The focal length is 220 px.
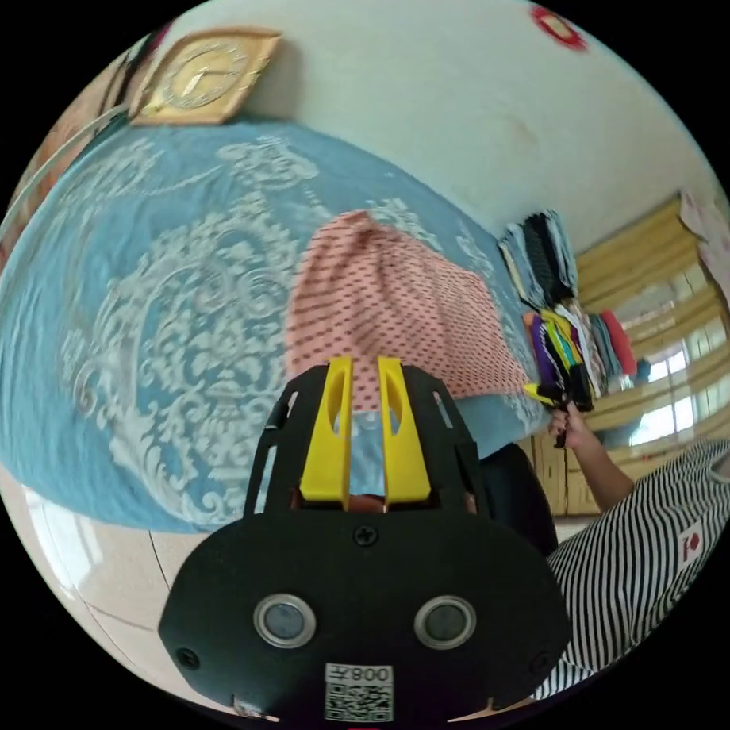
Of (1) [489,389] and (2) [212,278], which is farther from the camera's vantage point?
(1) [489,389]

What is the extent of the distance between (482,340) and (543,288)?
95.8cm

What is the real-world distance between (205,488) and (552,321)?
4.927ft

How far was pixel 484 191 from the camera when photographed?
1059 mm

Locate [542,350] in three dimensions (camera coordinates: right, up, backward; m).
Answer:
(0.962, 0.083, -0.982)

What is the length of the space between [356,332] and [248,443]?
10.96 inches

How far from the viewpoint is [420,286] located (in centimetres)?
60.0

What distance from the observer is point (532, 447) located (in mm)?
1858

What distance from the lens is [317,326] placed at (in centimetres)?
39.8

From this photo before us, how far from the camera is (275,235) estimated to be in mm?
439

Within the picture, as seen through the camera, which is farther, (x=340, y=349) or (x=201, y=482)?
(x=340, y=349)

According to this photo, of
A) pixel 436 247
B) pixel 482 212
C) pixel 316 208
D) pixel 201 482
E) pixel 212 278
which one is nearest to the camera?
pixel 201 482

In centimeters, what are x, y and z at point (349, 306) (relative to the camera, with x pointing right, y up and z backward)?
(-3.1, 12.0, -44.6)

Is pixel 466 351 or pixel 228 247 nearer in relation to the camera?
pixel 228 247

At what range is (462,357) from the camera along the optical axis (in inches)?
22.87

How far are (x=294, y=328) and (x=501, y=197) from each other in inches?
65.01

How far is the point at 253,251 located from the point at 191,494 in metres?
0.46

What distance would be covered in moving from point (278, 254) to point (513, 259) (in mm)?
1508

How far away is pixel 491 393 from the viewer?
605 mm

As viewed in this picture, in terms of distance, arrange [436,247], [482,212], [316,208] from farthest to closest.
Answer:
[482,212]
[436,247]
[316,208]

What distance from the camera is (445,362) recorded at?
541 millimetres

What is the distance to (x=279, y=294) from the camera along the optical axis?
0.41m

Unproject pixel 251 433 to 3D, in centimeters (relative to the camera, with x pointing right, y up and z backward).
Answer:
(-17.4, -10.5, -30.7)
